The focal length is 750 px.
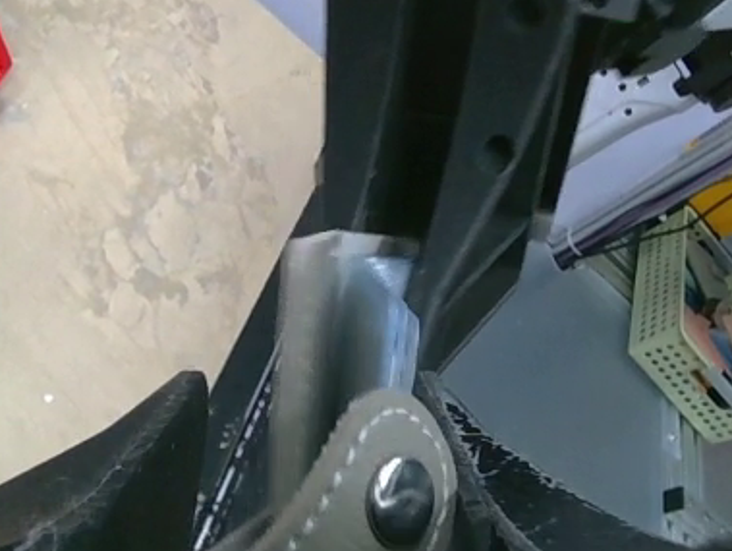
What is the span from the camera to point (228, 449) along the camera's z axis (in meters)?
0.566

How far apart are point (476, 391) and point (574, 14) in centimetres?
62.9

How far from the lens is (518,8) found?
0.551ft

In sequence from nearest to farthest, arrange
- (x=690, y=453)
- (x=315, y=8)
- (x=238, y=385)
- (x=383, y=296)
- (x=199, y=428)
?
(x=199, y=428), (x=383, y=296), (x=238, y=385), (x=315, y=8), (x=690, y=453)

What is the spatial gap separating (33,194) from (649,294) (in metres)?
0.811

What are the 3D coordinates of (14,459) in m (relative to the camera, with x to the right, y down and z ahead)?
(-0.219, 0.114, 0.463)

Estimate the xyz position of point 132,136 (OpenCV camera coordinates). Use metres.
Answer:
(-0.201, -0.120, 0.639)

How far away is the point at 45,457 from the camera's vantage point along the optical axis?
1.562 ft

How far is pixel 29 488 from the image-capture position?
86 millimetres

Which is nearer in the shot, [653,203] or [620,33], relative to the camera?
[620,33]

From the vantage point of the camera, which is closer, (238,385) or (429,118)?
(429,118)

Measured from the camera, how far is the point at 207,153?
0.686 metres

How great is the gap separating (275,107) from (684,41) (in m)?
0.532

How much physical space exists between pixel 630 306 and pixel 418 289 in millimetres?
954

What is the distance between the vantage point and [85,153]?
23.58 inches

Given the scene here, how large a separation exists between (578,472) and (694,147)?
15.54 inches

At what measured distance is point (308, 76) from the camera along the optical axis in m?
0.840

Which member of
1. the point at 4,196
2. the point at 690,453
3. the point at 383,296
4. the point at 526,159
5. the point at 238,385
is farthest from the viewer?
the point at 690,453

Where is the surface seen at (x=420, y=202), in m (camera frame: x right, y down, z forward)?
(0.015, -0.021, 0.212)

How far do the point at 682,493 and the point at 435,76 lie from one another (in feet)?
2.773

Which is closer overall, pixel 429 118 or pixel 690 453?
pixel 429 118

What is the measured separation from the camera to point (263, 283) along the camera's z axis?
0.661m

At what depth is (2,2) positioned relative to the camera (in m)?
0.612
